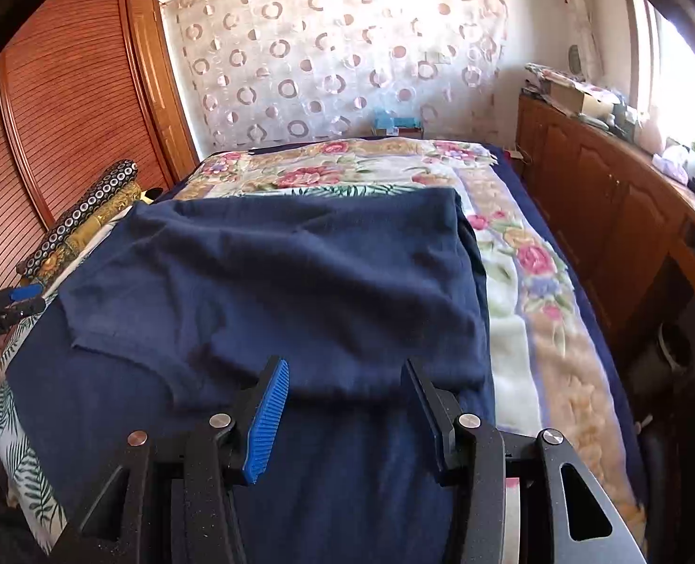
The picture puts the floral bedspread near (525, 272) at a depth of 58.6 cm.
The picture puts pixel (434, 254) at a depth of 21.7 cm.
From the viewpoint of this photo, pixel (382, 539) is 10.2 cm away.
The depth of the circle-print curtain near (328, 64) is 153.0 cm.
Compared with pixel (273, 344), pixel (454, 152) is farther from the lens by 94.2 cm.
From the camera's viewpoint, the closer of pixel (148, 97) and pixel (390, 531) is pixel (390, 531).
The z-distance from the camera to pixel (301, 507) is 12.0 cm.
